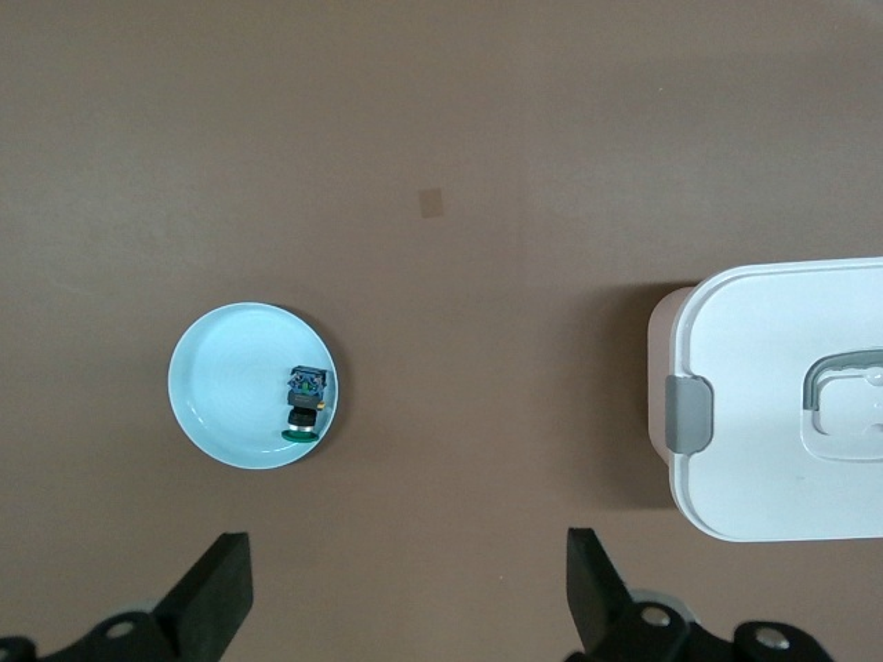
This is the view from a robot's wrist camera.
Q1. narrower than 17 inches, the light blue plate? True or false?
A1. True

